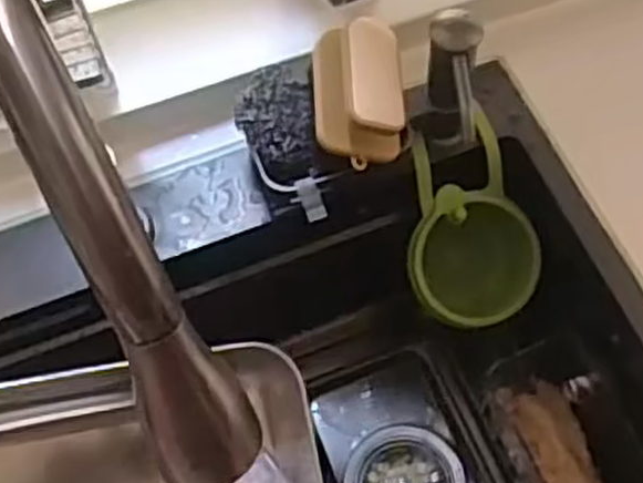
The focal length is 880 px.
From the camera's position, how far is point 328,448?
31.72 inches

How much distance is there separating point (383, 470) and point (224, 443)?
1.451 ft

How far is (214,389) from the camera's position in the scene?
385mm

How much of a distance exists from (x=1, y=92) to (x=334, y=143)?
32.2 cm

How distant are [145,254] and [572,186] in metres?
0.42

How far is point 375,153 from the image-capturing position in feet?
1.99

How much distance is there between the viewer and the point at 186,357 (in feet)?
1.21

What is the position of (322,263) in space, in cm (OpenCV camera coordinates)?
(0.1, 2.1, 87.5)

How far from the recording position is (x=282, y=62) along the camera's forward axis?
2.226ft

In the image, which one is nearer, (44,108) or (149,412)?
(44,108)

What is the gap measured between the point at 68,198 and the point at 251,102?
0.34 metres

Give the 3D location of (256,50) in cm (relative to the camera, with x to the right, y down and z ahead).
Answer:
(-5.2, -15.1, 69.7)

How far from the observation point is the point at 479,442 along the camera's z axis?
0.79 metres

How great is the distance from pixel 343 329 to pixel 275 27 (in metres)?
0.29

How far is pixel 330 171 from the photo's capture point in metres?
0.64

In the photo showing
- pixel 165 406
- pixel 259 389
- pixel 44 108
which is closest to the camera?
pixel 44 108

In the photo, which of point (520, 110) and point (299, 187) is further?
point (520, 110)

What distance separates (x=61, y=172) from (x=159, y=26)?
457 millimetres

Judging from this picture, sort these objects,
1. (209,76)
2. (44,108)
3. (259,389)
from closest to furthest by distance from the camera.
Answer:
1. (44,108)
2. (259,389)
3. (209,76)

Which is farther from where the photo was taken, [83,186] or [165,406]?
[165,406]

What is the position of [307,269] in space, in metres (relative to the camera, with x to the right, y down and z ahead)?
(-0.014, 0.028, 0.880)

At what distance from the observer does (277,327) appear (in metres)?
0.90

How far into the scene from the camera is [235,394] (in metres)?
0.40
